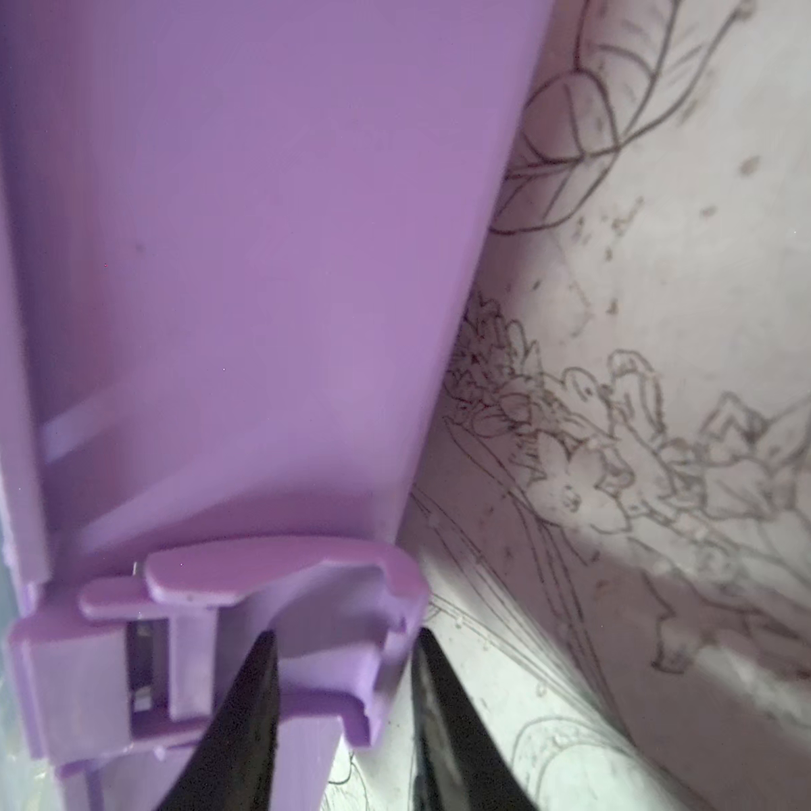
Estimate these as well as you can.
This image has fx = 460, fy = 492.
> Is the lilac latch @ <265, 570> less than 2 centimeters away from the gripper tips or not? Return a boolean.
false
